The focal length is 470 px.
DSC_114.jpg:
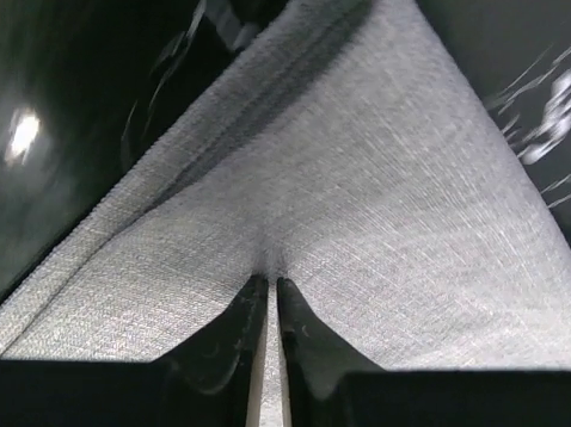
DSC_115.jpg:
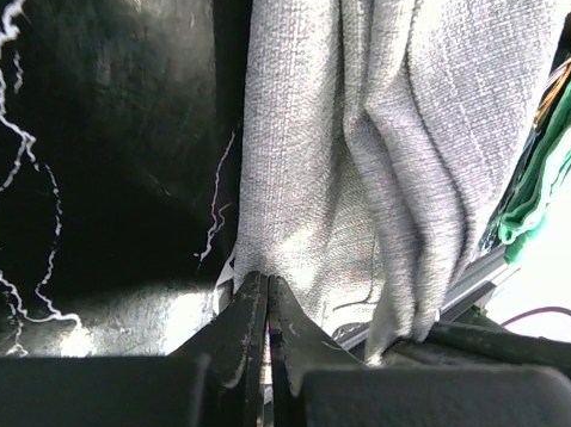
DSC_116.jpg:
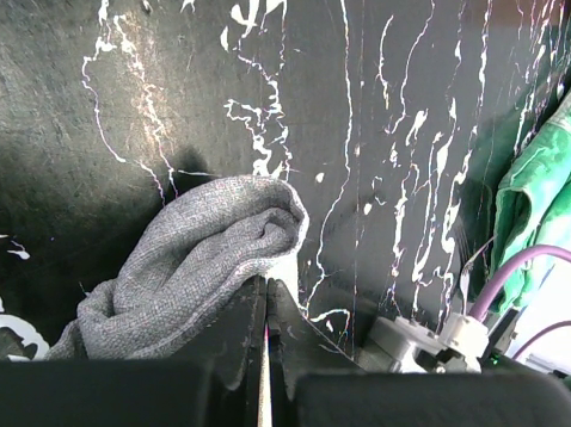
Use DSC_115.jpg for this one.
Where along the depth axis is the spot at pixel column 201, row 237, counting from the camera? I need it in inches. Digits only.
5
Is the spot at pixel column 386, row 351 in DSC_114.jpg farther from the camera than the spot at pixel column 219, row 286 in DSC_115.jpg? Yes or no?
yes
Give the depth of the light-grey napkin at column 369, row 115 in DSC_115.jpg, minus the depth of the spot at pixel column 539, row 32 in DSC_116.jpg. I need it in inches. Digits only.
-9
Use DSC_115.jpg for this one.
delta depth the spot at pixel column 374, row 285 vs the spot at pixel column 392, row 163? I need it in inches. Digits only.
2
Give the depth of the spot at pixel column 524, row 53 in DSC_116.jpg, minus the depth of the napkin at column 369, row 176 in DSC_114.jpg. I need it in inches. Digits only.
8
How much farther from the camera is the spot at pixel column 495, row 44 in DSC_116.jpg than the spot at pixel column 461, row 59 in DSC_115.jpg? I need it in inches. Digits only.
7
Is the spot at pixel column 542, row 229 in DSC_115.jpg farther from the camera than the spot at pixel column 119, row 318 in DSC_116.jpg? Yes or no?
yes
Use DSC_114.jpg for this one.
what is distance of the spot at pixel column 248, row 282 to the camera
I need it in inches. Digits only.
6
